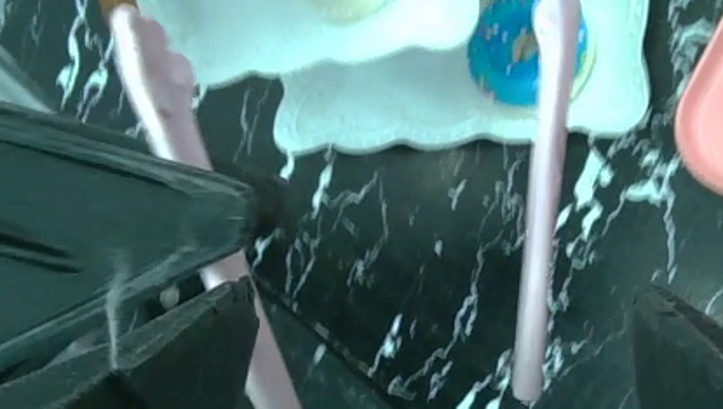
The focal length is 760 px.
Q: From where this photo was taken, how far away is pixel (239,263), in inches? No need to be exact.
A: In camera coordinates, pixel (239,263) has a depth of 7 inches.
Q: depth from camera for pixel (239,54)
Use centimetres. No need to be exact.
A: Along the camera's viewing axis, pixel (239,54) is 36 centimetres out.
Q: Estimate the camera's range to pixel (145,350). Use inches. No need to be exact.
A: Pixel (145,350) appears at a camera distance of 4 inches.
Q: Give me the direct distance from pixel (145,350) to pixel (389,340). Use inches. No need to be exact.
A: Pixel (389,340) lies at a distance from pixel (145,350) of about 15 inches.
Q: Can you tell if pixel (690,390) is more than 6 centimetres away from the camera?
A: Yep.
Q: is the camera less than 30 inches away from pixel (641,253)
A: Yep.
